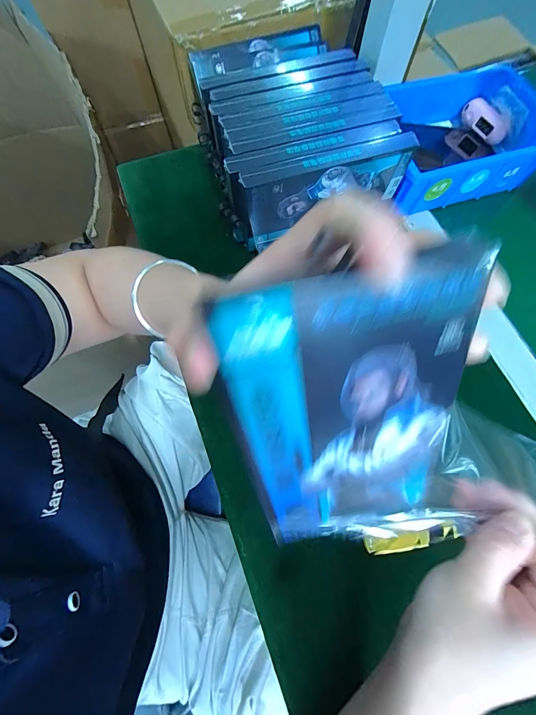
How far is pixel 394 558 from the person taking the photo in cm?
24.3

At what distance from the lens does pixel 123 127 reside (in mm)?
866

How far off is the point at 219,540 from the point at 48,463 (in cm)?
35.5

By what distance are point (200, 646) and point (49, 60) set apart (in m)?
1.16

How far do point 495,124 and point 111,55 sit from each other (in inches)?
32.44

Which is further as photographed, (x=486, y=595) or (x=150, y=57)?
(x=150, y=57)

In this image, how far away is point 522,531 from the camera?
15.3cm

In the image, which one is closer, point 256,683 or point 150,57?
point 256,683

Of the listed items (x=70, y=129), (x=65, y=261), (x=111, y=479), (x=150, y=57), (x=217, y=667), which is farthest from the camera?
(x=70, y=129)

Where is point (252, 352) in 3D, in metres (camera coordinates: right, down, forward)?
(-0.005, -0.002, 0.098)

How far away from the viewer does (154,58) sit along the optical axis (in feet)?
1.73

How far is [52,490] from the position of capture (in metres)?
0.22

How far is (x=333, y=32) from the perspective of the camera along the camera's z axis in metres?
0.40

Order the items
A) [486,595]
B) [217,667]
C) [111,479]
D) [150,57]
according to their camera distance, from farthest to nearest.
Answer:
[150,57] > [217,667] > [111,479] > [486,595]

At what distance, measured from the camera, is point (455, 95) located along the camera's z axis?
0.37m

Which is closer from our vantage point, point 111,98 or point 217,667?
point 217,667

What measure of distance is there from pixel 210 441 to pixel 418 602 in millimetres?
184

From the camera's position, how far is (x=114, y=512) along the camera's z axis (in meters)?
0.30

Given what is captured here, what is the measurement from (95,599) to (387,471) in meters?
0.25

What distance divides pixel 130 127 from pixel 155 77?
0.34 meters

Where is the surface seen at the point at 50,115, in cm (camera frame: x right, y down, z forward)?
(-64.4, -71.8, 87.6)

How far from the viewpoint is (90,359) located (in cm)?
69.3

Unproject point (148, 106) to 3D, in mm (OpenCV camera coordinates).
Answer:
(-339, -710, 835)
